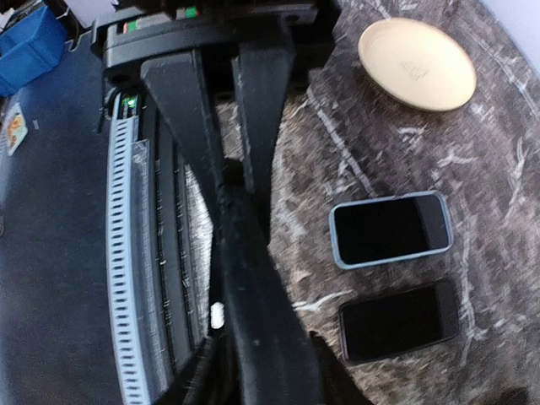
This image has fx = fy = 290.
The z-distance from the camera to point x=69, y=125 is 43.8 centimeters.
From the camera's viewpoint, the closer of point x=476, y=103 and point x=40, y=80 is point x=476, y=103.
Depth comparison of point x=46, y=391 and point x=268, y=170: the farther is point x=46, y=391.
From where the picture was taken, point x=404, y=153 is about 35.1 centimeters away.
From the viewpoint of this photo, point x=123, y=169 is 39.2 centimeters away.
The distance from point x=123, y=169 to point x=476, y=103 is 56.5 centimeters.
